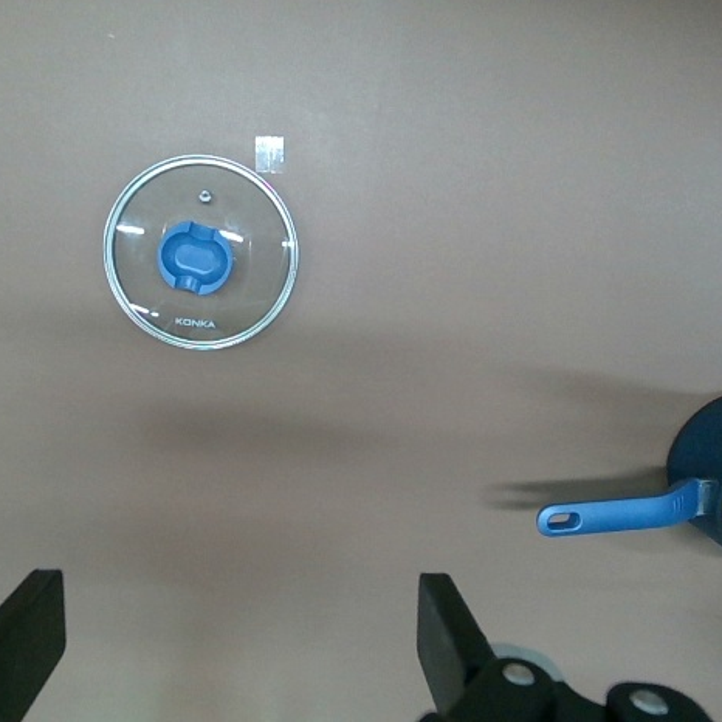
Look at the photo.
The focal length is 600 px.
Input: The lid is the target. How far do I shift sideways and vertically to align, in meters? Leave out the unit. Count right and down as positive.
Output: -0.057, -0.114
Input: how much further does the gripper need to advance to be level with the small white tag
Measure in meters. Leave out the unit.
Output: 0.379
Input: up or down in the picture so the gripper points at the small white tag
Output: up
Input: What's the forward offset of the lid from the fingertips along the tool axis, in meters? Leave out the unit.
Output: 0.329
